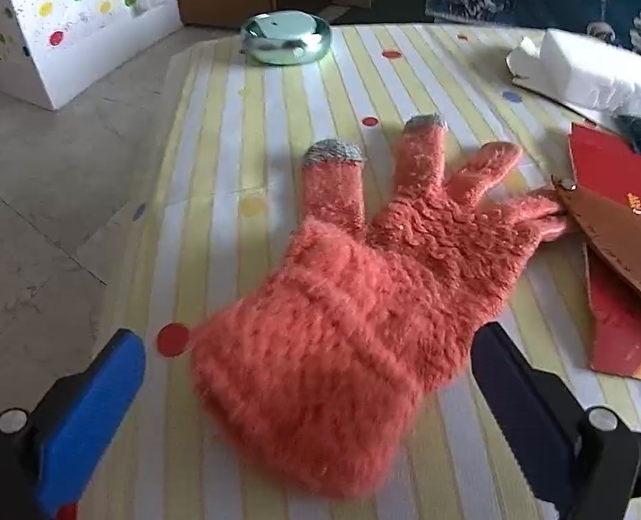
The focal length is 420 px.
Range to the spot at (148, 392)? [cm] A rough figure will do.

14 centimetres

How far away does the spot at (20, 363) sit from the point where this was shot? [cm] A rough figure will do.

59 centimetres

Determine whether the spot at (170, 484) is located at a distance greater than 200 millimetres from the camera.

no

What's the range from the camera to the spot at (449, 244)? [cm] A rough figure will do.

16 centimetres

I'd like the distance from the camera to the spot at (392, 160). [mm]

213 millimetres

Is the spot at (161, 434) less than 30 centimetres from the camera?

yes

